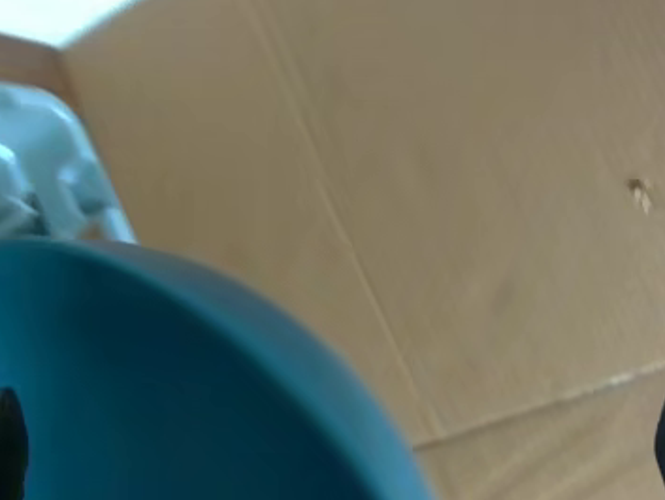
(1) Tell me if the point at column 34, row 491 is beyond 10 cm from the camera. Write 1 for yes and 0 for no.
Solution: 1
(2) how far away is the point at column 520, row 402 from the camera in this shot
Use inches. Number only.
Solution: 17.2
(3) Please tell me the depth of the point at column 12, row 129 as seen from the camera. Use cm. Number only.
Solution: 30.7
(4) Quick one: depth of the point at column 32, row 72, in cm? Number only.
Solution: 47.7
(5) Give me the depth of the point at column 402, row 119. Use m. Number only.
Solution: 0.428
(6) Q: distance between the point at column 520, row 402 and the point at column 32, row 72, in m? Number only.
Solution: 0.447
